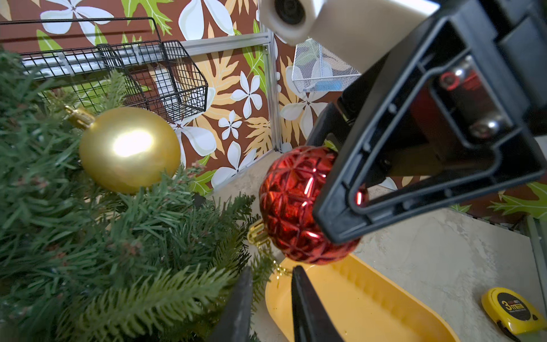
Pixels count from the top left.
Query: Which has fewer pixel columns between it and the image's right edge: the gold ball or the faceted red ornament?
Result: the faceted red ornament
Query: Which object has less sideways clearance from the picture's right border, the gold ball or the faceted red ornament?
Result: the faceted red ornament
Query: Someone facing the camera is told to glance toward the yellow tray at (x=373, y=311). With 12 o'clock straight ahead, should they glance nearer 3 o'clock or 9 o'clock?
Result: 9 o'clock
